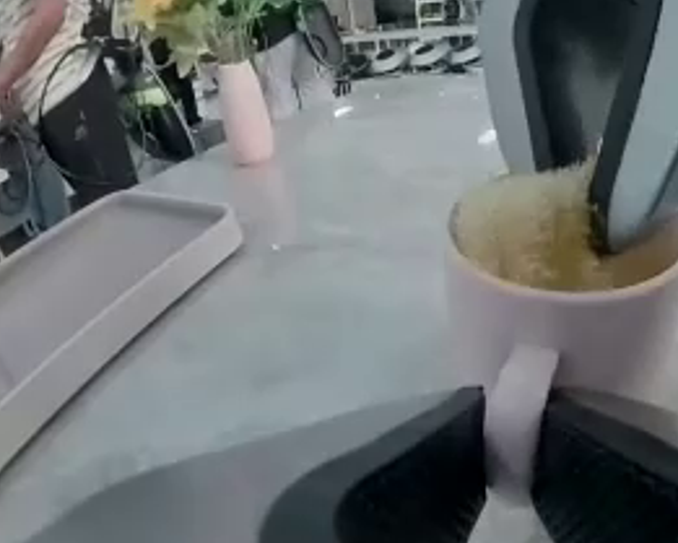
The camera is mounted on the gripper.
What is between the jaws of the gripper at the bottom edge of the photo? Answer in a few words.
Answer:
The handle of a mug
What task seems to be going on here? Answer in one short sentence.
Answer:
The inside of a mug seems to be being scrubbed clean.
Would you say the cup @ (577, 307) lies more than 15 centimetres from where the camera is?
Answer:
no
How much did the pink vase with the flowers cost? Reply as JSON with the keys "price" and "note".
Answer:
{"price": null, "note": "The photo can't show what the vase cost."}
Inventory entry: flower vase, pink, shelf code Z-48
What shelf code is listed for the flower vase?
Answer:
The shelf code listed for the flower vase is Z-48.
